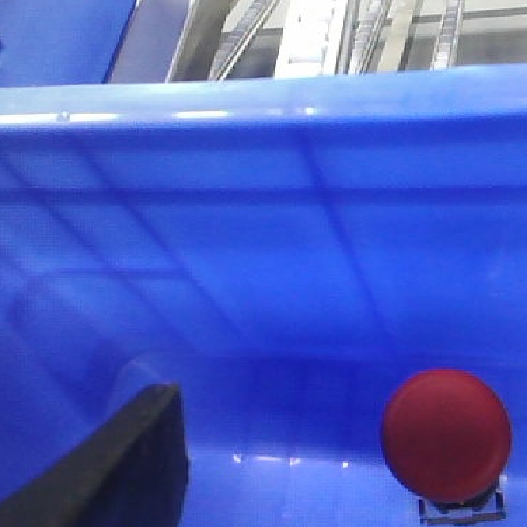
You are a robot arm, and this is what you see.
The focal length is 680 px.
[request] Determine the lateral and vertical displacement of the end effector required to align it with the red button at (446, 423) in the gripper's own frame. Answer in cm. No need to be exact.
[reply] Right 3 cm and down 5 cm.
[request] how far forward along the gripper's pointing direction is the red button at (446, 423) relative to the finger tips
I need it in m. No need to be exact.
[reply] ~0.07 m.
